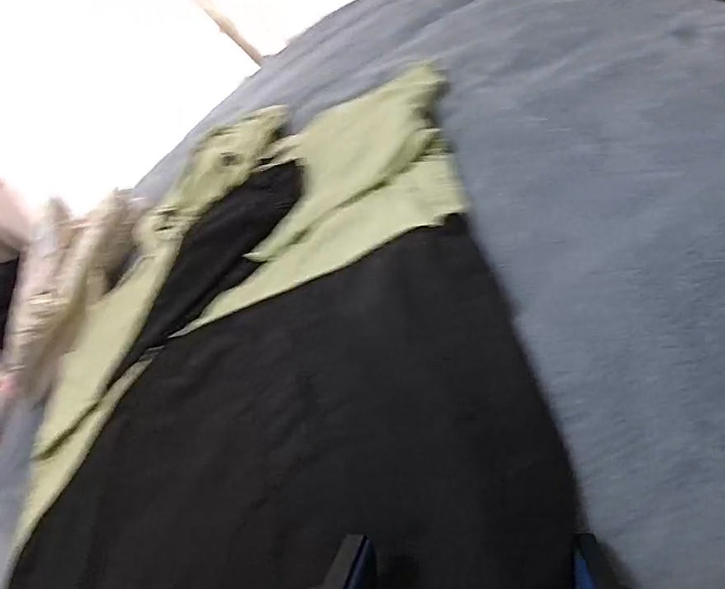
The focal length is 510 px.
I'd like the distance from the camera to the jacket at (x=301, y=440). (Unit: cm) No need to be exact. Digits only.
Answer:
20
Figure out the depth difference between the point at (x=228, y=59) and the closer point at (x=400, y=163)
(Unit: cm) No need to be exact. Digits only.
Answer:
102
How far away from the viewer does the point at (x=557, y=232) sit (cm)? No need to be exact. Digits only.
Answer:
20
Give me the depth of the point at (x=586, y=41). (Unit: cm) No need to be exact. Digits only.
Answer:
34
what is distance of the point at (x=195, y=63) to the camera
(Unit: cm) No need to be exact. Digits only.
Answer:
134
Let me know the depth of the point at (x=662, y=116). (Unit: cm) No need to be exact. Digits only.
Answer:
22
Depth of the point at (x=145, y=519) from the viewer (cm)? No need to be exact. Digits only.
Answer:
26
The point at (x=228, y=59) and the jacket at (x=301, y=440): distance (cm)? No need to be exact. Digits only.
Answer:
144
